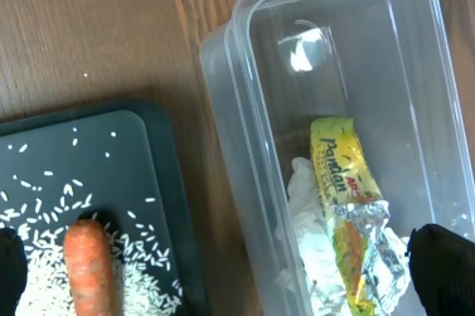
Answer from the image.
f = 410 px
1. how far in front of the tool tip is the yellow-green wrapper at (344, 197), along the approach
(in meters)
0.172
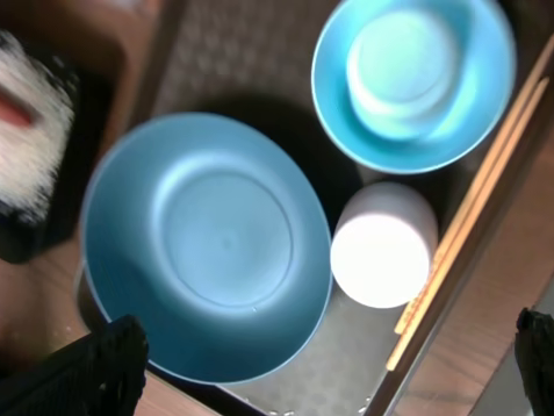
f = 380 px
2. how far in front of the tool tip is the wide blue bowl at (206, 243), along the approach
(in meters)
0.208
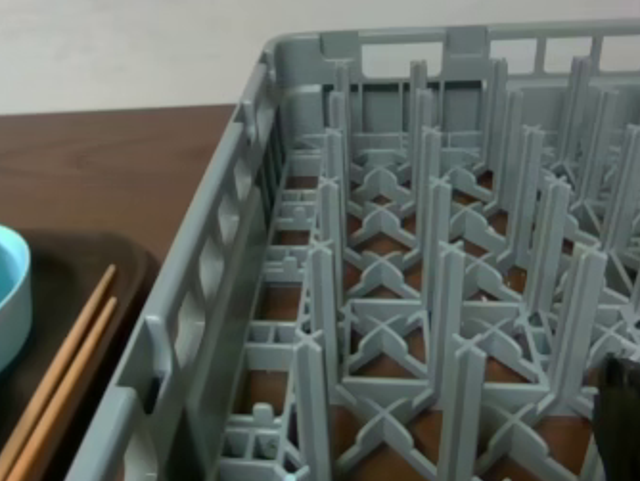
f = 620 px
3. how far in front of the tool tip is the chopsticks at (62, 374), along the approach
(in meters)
0.177
